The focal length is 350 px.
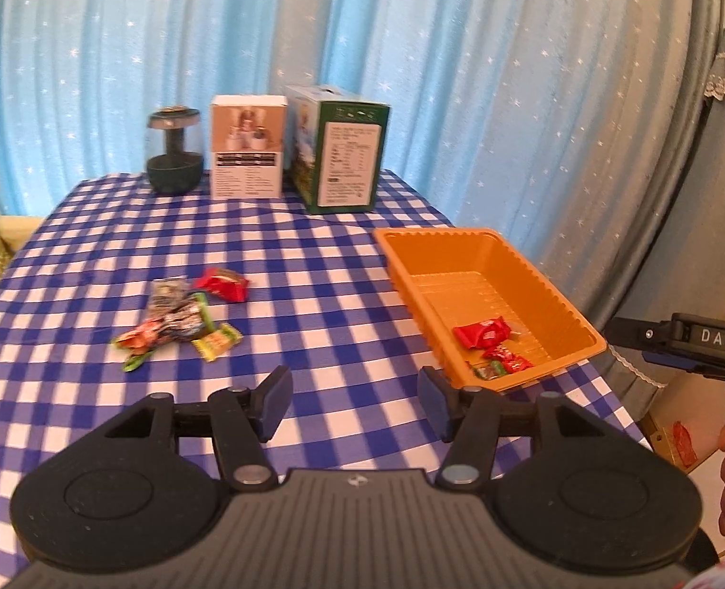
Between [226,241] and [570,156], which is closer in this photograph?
[226,241]

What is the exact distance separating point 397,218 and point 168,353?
0.463 m

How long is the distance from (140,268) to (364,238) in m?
0.344

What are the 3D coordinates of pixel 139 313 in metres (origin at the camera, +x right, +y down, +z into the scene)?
(-0.262, 0.024, 0.360)

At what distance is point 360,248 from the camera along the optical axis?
541 mm

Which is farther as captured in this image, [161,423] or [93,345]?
[93,345]

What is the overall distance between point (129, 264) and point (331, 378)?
0.326m

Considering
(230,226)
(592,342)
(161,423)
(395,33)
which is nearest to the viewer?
(161,423)

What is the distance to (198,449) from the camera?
25.7 centimetres

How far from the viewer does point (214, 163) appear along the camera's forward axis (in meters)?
0.571

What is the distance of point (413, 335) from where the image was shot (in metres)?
0.415

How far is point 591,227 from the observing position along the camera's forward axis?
105.7 cm

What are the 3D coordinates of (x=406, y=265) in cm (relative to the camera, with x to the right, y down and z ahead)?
(6.2, -4.1, 49.7)

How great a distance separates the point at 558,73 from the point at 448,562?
1080 millimetres

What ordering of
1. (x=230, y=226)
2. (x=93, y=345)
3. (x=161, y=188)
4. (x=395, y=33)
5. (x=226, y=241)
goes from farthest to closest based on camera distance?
(x=395, y=33), (x=161, y=188), (x=230, y=226), (x=226, y=241), (x=93, y=345)

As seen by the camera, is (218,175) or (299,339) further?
(218,175)

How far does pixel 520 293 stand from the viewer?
0.471 metres

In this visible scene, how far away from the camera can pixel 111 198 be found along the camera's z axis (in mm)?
563

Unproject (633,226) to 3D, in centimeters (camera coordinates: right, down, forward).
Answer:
(95.9, -23.4, 97.3)

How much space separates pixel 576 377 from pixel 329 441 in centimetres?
32.1

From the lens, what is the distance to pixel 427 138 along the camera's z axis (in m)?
0.899

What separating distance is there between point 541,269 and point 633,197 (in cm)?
45.5

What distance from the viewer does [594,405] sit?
355 mm
